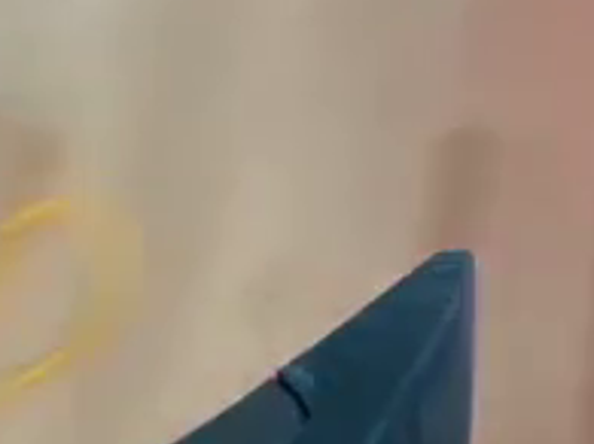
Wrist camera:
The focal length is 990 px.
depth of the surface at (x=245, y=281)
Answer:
I'd say 24.0 cm.
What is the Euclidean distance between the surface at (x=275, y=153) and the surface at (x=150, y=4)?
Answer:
Estimated: 5.2 cm.
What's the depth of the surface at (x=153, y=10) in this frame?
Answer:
Around 26.1 cm.
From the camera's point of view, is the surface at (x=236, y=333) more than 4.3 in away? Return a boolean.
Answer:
True
